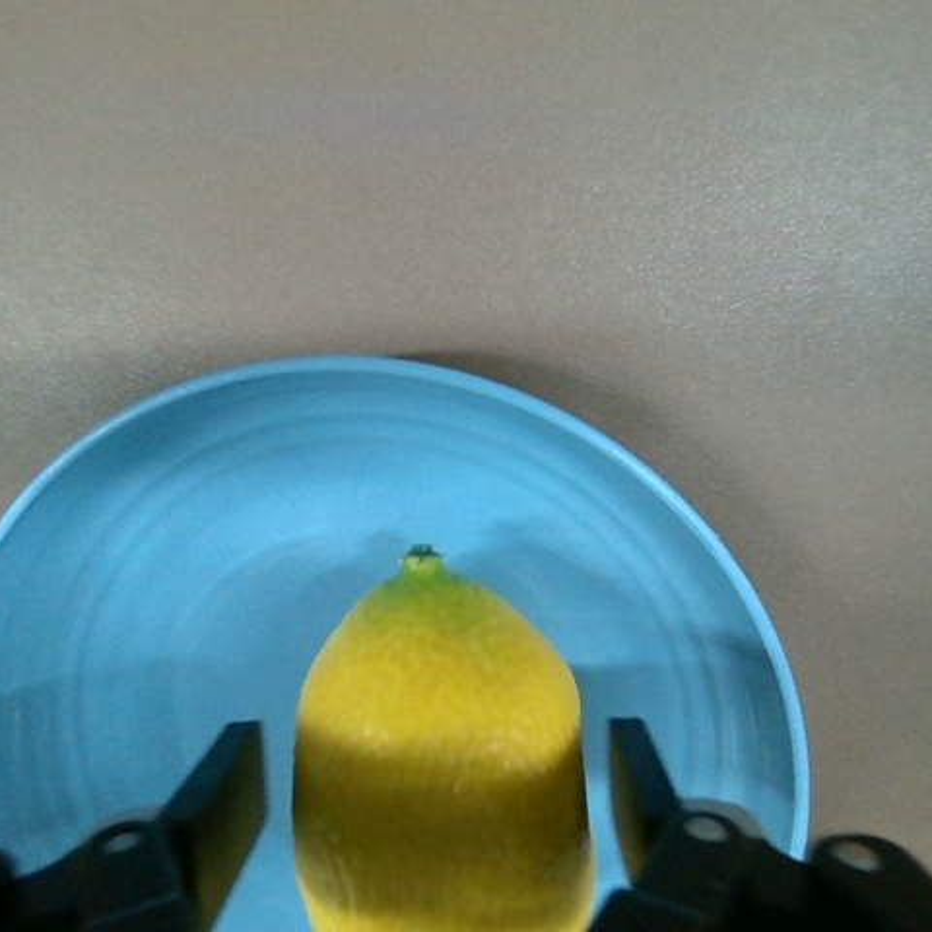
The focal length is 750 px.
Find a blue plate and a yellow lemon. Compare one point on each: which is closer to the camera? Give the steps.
Blue plate: at (152, 564), depth ≈ 18.5 cm
Yellow lemon: at (441, 680), depth ≈ 13.6 cm
Compare the depths: 13.6 < 18.5
Closer: yellow lemon
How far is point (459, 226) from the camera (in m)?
0.174
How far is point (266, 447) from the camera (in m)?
0.176
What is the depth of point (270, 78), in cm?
17.2
